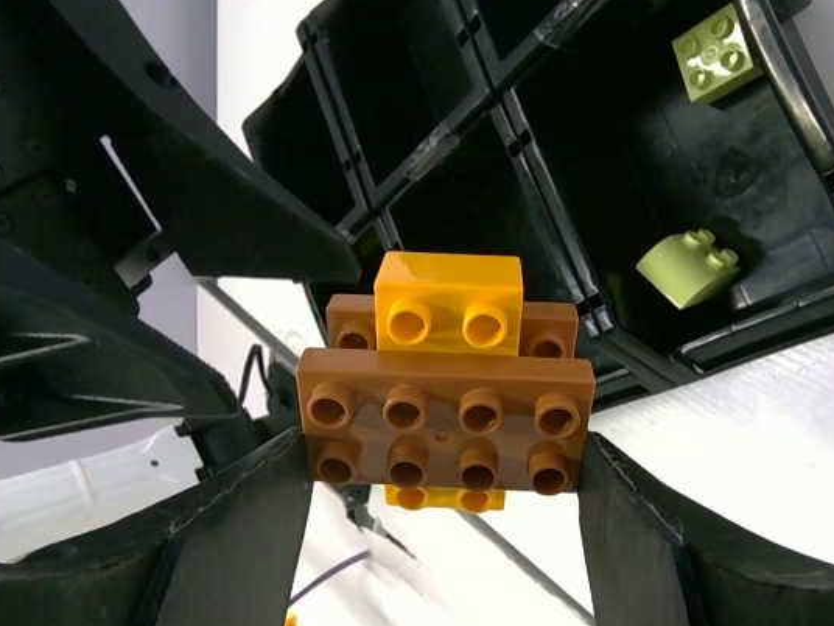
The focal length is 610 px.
width of the yellow brick seen at 439,302: 2.2 centimeters.
depth to the yellow brick seen at 439,302: 12.8 centimeters.
the yellow brick seen at 439,302 span: 3.1 centimeters.
